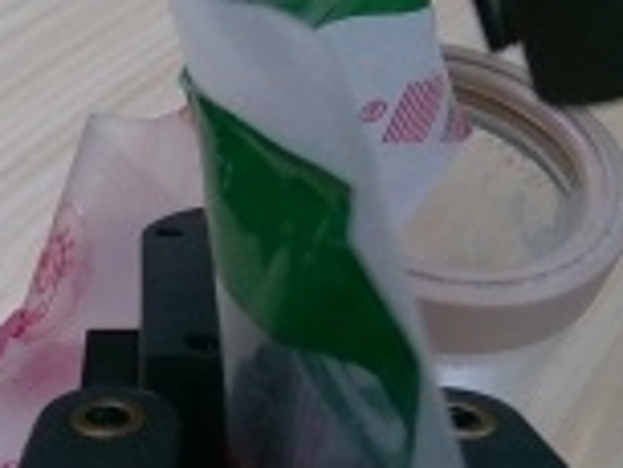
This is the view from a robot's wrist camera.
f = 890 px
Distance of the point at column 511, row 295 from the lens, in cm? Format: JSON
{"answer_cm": 17.1}

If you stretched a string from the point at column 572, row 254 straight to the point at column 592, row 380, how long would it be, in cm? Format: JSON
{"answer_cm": 10.9}

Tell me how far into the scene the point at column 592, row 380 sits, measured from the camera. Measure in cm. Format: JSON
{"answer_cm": 27.6}

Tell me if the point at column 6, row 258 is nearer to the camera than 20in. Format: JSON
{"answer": true}

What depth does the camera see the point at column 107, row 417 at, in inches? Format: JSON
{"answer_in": 3.0}

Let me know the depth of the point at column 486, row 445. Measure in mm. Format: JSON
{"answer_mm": 76}

